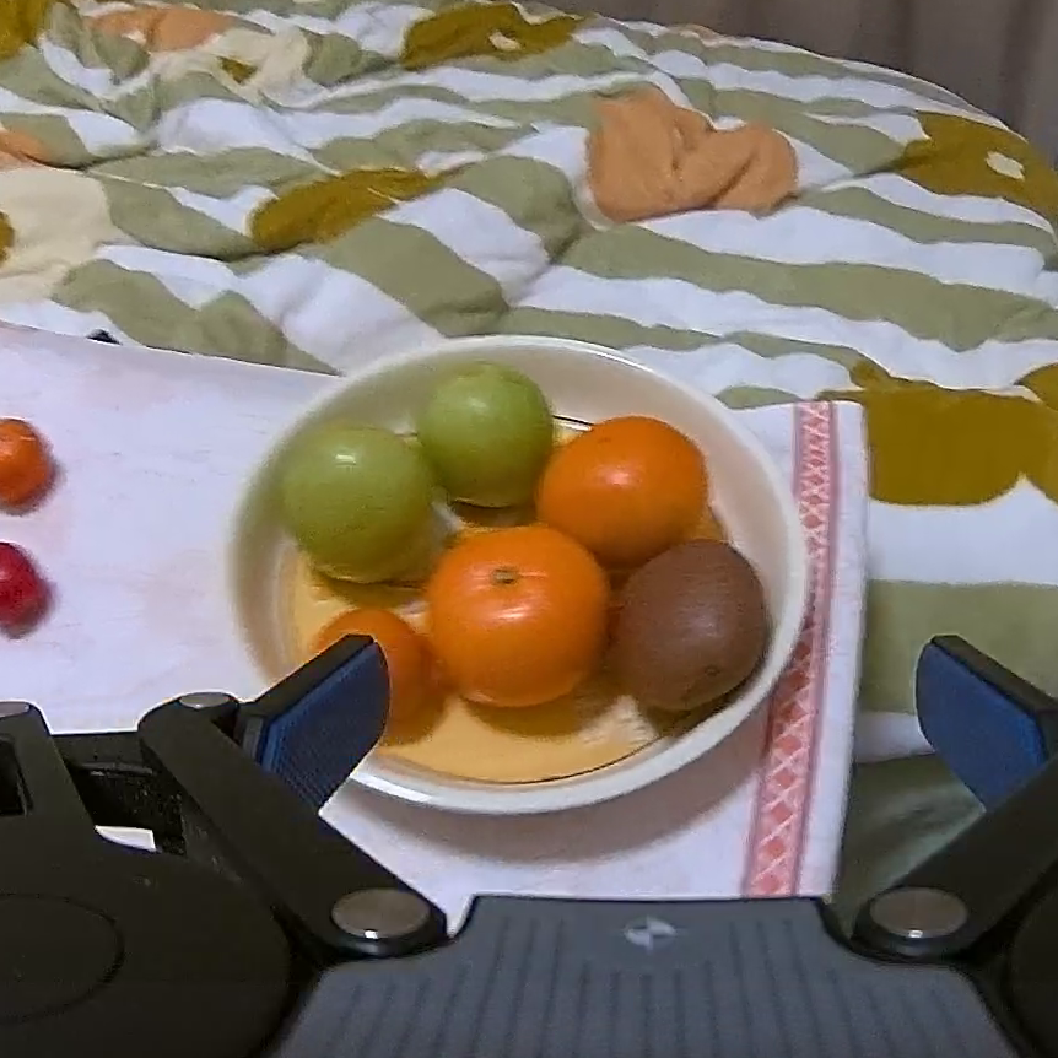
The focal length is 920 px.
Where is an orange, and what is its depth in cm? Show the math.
Pixel: (518, 613)
Opposite edges: (422, 616), (609, 616)
Span in pixels = 609 − 422 = 187 px
True span ≈ 5.7 cm
Distance = focal length × true span ÷ span in pixels = 920 × 5.7 ÷ 187 = 28.0 cm
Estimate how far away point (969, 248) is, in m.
0.83
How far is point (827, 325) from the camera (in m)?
0.75
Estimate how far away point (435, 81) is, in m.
1.03
